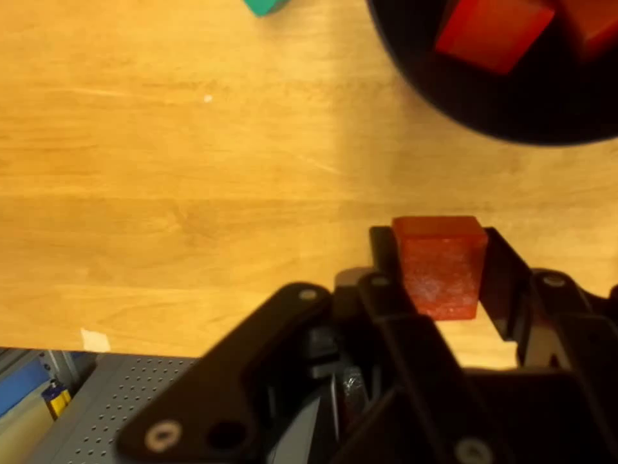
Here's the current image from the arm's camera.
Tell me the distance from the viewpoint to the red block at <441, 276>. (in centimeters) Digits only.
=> 15.0
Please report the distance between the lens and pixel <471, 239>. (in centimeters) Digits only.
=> 14.6
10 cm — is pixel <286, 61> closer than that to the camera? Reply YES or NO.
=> NO
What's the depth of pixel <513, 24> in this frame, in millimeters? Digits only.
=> 207
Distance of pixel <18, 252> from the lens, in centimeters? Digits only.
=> 38.2
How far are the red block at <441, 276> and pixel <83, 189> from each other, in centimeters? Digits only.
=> 28.2
